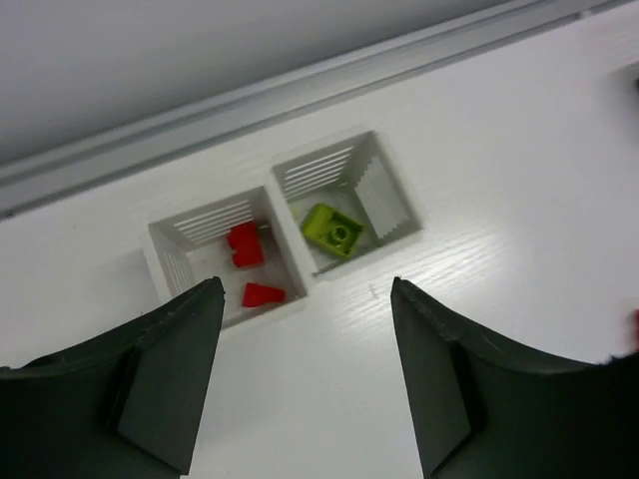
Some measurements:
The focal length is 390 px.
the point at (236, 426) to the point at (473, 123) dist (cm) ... 35.4
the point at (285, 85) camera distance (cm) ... 37.9
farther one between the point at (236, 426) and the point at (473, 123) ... point at (473, 123)
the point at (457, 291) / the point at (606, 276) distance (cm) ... 15.4
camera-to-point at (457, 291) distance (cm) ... 35.2
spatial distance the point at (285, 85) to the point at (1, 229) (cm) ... 27.3
